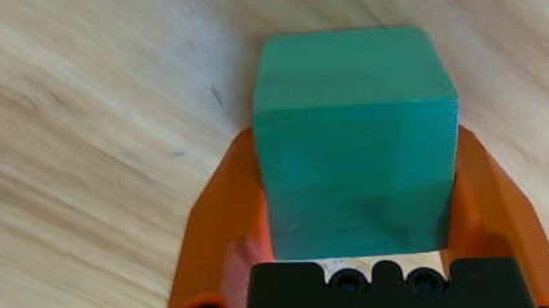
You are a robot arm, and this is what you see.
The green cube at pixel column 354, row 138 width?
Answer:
3.9cm
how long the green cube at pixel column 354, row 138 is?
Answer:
5.5cm
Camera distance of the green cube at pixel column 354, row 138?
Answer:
10.1cm
